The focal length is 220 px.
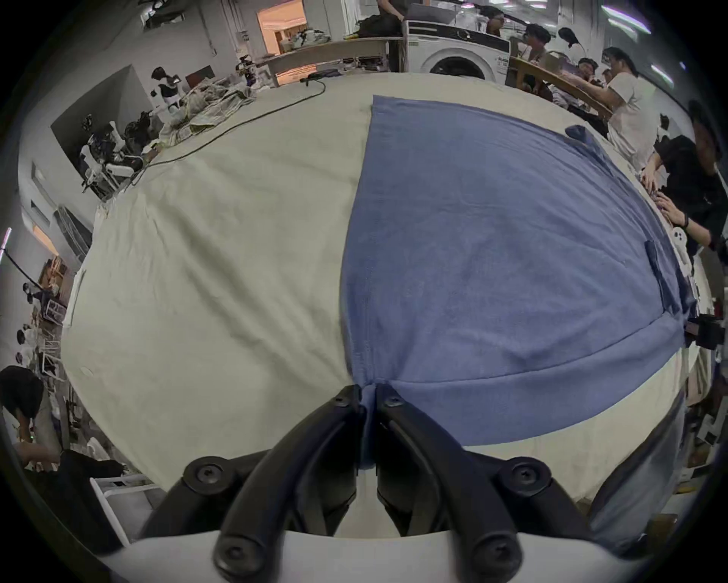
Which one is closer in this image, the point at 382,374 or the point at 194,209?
the point at 382,374

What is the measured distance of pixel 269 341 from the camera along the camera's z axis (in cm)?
13.8

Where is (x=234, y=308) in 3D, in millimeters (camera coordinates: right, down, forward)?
(-98, 12, 144)

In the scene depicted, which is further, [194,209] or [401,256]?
[194,209]

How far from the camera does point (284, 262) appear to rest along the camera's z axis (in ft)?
0.513

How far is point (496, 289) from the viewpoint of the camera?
0.138 m

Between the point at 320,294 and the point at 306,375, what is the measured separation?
0.184ft

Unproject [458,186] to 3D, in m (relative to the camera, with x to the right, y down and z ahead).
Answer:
(0.089, -0.101, 0.177)

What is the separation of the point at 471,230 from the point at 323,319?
132 millimetres

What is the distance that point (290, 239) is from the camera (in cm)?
16.4

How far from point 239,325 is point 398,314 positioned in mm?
114

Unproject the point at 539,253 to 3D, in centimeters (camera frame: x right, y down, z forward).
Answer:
(14.8, -3.3, 14.2)

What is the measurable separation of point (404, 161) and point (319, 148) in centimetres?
10.8

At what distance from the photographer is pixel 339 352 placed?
0.134m

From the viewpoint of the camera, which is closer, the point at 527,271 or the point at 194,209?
the point at 527,271

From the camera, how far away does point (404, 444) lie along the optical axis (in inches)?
2.52

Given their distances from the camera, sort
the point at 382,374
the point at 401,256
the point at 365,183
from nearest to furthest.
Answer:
the point at 382,374 < the point at 401,256 < the point at 365,183

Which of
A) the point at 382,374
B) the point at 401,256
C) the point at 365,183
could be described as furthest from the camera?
the point at 365,183

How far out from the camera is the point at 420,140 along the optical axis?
8.47 inches

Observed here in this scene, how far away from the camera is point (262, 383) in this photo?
0.425ft

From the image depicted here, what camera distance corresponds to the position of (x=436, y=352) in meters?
0.126

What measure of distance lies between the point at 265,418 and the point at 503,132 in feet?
1.481

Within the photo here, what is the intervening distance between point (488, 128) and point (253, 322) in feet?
1.298
